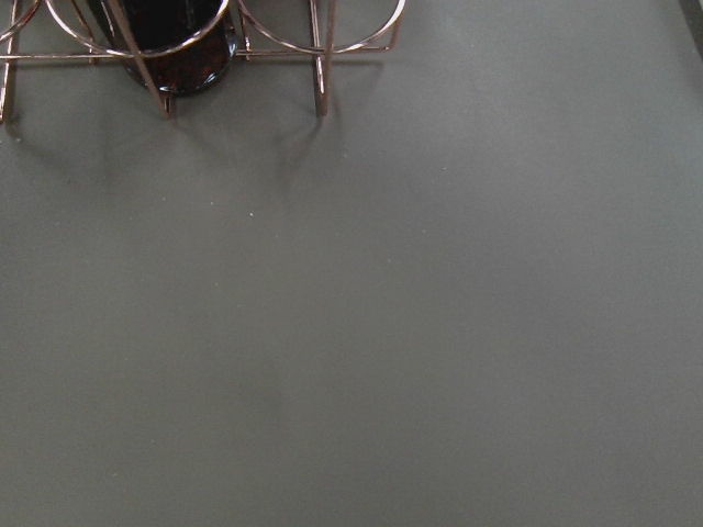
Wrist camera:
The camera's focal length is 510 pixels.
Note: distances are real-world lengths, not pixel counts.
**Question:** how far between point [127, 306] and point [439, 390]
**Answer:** ~0.168 meters

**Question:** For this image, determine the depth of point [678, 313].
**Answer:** ~0.293 meters

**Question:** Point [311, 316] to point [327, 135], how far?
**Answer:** ~0.109 meters

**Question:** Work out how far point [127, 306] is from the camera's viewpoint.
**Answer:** ~0.264 meters

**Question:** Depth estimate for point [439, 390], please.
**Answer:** ~0.268 meters

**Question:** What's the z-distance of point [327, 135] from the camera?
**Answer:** ~0.302 meters

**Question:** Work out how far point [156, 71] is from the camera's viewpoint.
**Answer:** ~0.273 meters

